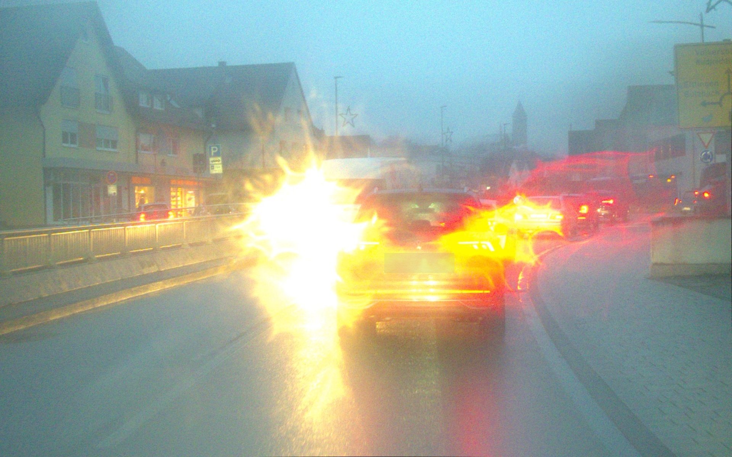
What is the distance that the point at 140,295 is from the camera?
21272 millimetres

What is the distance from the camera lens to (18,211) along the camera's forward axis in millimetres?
67191

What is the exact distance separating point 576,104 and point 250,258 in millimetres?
10896

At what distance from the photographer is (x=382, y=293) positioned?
13052 millimetres

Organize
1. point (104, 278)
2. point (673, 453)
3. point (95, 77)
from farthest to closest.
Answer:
1. point (95, 77)
2. point (104, 278)
3. point (673, 453)

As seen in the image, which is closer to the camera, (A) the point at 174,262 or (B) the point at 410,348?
(B) the point at 410,348

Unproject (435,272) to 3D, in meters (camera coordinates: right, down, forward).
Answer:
(0.72, 0.49, 13.16)

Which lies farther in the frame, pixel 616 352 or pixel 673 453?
pixel 616 352

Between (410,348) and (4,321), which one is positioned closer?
(410,348)

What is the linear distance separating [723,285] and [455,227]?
24.7 feet

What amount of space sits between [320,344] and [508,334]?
194 centimetres

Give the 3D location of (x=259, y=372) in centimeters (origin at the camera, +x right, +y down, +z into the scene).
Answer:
(-95, 134, 1187)

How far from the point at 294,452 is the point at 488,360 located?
5033mm

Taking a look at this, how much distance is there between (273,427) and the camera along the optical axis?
9026 millimetres

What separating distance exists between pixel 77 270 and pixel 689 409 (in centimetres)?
1393

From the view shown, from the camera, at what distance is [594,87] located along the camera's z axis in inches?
901

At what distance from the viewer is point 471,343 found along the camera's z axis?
43.5 ft

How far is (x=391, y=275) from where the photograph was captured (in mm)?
13057

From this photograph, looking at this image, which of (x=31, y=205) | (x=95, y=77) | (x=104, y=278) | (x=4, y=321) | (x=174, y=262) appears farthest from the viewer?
(x=95, y=77)

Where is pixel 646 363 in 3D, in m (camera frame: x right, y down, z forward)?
(2.59, 1.27, 11.94)

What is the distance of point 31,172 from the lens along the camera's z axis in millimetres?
66851

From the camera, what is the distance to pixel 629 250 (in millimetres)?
22871

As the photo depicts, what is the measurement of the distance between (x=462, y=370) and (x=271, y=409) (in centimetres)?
352
